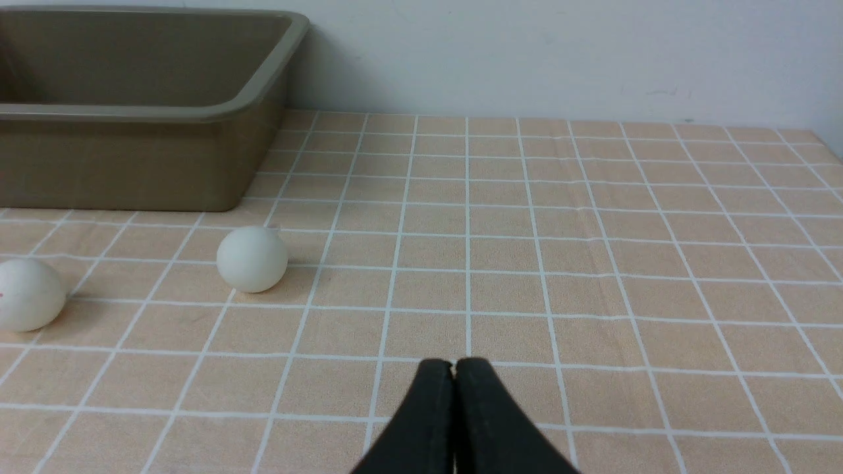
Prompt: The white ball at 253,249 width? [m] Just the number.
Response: 0.039

